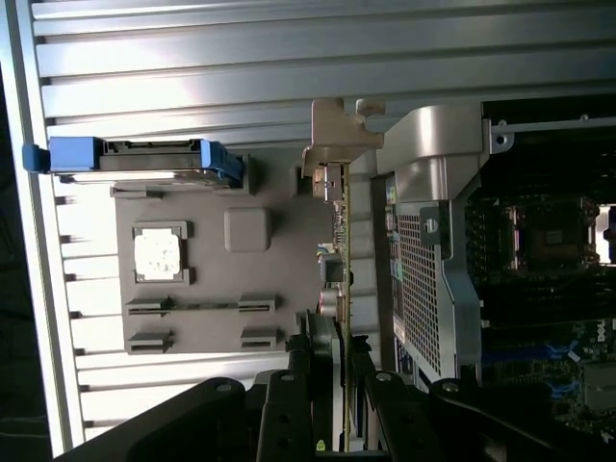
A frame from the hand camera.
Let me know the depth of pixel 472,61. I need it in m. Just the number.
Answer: 0.38
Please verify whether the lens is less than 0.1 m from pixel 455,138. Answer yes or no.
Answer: No
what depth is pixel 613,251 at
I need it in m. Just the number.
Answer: 0.37
